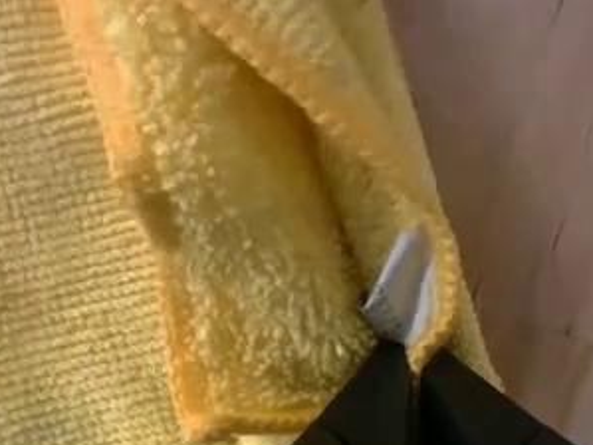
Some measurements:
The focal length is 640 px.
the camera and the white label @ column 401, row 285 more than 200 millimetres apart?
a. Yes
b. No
b
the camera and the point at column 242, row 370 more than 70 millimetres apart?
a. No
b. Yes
b
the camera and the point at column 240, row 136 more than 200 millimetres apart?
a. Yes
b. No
b
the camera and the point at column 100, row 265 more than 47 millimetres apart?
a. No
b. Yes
b
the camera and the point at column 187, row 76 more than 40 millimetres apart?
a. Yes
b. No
a
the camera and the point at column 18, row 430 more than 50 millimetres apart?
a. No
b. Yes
b
